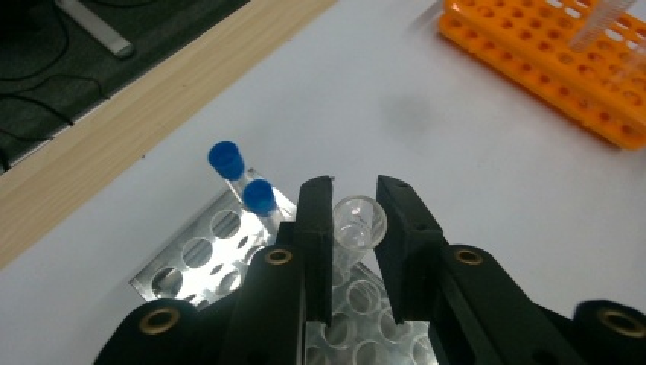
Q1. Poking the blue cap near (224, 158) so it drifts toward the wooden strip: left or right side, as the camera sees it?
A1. right

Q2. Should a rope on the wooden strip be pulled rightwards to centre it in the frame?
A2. yes

